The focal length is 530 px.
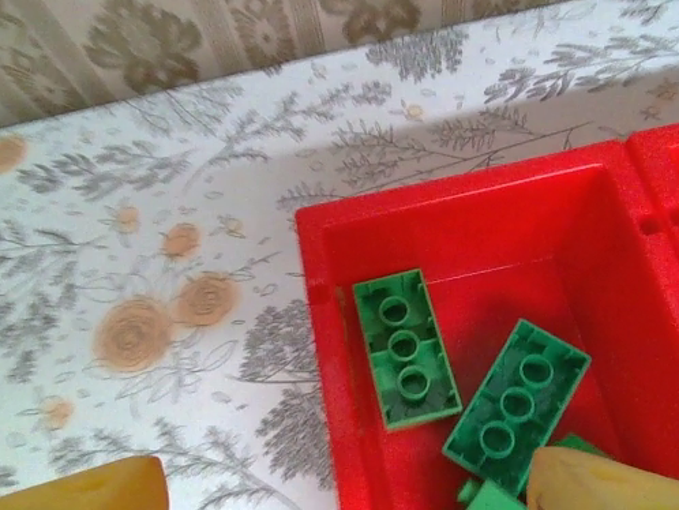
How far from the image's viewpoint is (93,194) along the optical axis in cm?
31.1

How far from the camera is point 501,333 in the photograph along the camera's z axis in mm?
241

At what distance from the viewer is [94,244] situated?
0.973 feet

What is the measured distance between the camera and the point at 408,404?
21.8cm

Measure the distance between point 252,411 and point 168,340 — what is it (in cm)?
5.9

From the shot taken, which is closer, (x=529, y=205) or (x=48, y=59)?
(x=529, y=205)

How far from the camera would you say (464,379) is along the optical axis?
0.235 metres

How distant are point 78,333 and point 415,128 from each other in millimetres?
212

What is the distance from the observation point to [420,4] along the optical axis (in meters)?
0.325

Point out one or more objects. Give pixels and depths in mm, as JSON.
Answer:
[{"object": "bare tabletop", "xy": [171, 229], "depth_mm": 293}, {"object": "green legos", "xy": [405, 349], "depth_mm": 227}]

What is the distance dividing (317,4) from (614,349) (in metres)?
0.245

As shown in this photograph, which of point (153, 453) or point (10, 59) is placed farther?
point (10, 59)

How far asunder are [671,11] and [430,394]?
26.2cm

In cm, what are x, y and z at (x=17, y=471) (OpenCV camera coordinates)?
(-15.7, 10.5, 24.9)

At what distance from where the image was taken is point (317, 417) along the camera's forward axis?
0.240 metres

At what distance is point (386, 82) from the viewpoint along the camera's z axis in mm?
314

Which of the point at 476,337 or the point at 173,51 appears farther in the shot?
the point at 173,51

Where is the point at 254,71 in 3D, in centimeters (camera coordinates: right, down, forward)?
(-5.5, -11.8, 35.0)
